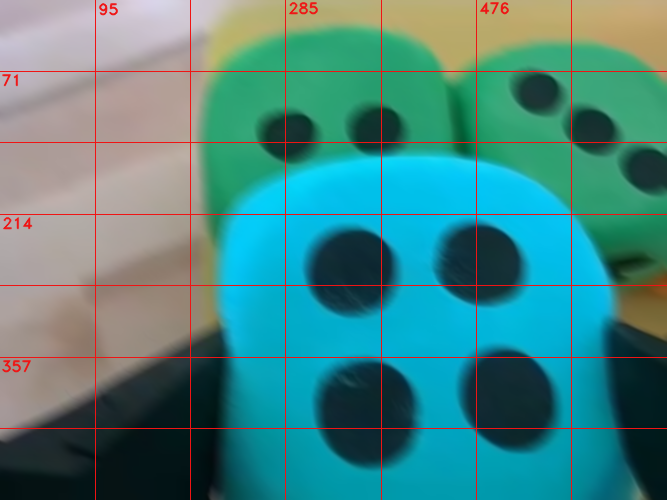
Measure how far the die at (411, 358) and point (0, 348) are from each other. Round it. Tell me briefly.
About 21 cm, straight-line.

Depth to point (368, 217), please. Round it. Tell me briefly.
The camera is 10 cm from point (368, 217).

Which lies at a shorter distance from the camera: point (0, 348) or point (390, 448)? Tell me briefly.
The nearer one is point (390, 448).

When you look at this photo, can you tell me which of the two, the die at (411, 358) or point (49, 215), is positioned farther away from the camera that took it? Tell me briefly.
Point (49, 215) is farther.

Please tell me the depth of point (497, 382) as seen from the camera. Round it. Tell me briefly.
Looks like 9 cm.

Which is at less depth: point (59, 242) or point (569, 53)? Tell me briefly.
Looks like point (569, 53).

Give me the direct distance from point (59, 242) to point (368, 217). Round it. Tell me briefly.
The distance is about 19 cm.

